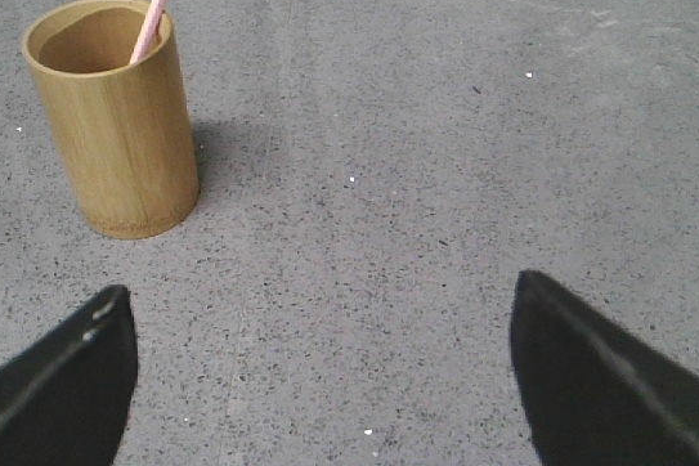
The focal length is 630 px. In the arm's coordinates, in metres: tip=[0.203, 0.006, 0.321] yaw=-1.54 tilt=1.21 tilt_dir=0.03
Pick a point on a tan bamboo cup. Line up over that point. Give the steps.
Tan bamboo cup: at (119, 116)
Where the gripper would land: below the picture
Offset right in the picture: about -0.112 m
Offset up in the picture: about 0.199 m
Picture right, in the arm's axes = (cos(yaw), sin(yaw)) = (cos(-1.54), sin(-1.54)) = (0.031, -1.000)
Picture up, in the arm's axes = (-sin(yaw), cos(yaw)) = (1.000, 0.031)
Move = offset right * picture right + offset up * picture up = -0.112 * (0.031, -1.000) + 0.199 * (1.000, 0.031) = (0.196, 0.118) m
Goal = tip + move = (0.203, 0.006) + (0.196, 0.118) = (0.399, 0.124) m
Length of the move = sqrt(0.196^2 + 0.118^2) = 0.229 m
Lined up to begin with (within 0.02 m)? 0.229 >= 0.02, so no
